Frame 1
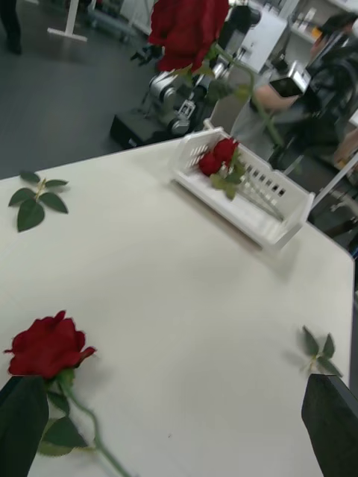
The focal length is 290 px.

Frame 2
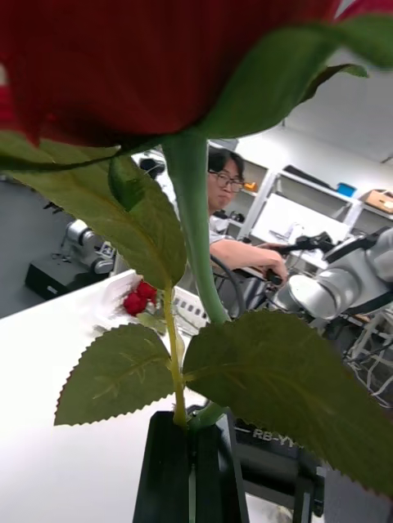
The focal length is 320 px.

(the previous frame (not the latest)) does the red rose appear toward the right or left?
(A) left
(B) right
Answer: A
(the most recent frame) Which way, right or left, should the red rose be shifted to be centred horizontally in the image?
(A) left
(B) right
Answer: B
